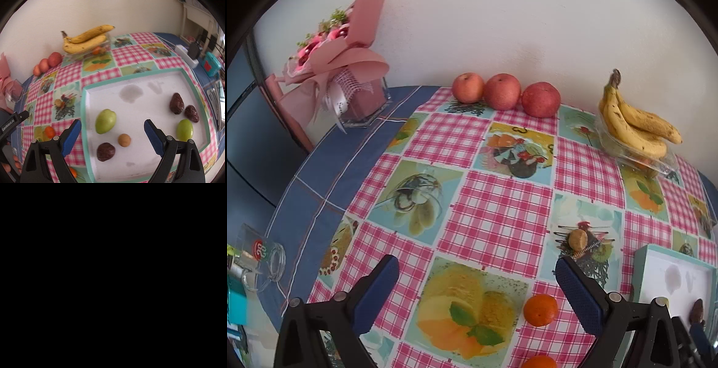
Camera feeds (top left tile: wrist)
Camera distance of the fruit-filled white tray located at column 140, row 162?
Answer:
13.3 centimetres
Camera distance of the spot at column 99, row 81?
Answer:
24.2 centimetres
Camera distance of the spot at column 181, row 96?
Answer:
17.6 centimetres
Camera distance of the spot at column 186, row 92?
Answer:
17.5 centimetres
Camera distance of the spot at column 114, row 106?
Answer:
20.1 centimetres
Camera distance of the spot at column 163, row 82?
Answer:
20.4 centimetres
